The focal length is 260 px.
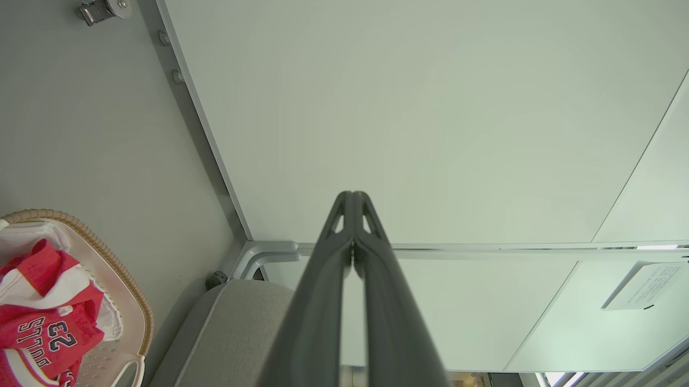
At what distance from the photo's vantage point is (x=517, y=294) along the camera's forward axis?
3.439 ft

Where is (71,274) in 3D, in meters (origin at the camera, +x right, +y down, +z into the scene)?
(-0.373, 0.097, 0.325)

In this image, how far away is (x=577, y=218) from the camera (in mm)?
834

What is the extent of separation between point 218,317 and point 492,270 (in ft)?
3.112

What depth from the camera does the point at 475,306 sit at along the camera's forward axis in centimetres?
111.2

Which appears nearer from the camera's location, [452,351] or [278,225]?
[278,225]

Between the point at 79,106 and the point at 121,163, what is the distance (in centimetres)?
13.6

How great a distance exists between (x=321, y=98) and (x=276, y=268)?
70.5 cm

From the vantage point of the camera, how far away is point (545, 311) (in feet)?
3.640

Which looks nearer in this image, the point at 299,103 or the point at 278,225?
the point at 299,103

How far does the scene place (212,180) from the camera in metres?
0.908

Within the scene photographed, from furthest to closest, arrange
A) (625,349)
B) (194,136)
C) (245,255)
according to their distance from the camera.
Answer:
(625,349) → (245,255) → (194,136)

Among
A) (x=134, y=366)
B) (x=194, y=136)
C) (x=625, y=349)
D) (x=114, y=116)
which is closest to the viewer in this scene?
(x=134, y=366)

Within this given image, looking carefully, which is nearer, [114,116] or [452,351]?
[114,116]

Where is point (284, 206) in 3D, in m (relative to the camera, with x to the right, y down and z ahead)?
(-0.211, 0.008, 0.883)

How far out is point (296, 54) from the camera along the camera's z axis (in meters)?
0.610

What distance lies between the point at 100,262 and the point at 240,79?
0.498 meters

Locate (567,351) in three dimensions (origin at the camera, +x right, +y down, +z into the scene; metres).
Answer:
(1.172, 0.792, 1.303)

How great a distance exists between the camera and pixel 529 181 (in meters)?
0.763

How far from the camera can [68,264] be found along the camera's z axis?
32.5cm

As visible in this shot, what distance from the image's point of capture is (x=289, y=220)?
3.011 ft

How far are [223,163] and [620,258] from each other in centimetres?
141.0

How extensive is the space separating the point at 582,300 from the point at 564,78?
0.958m
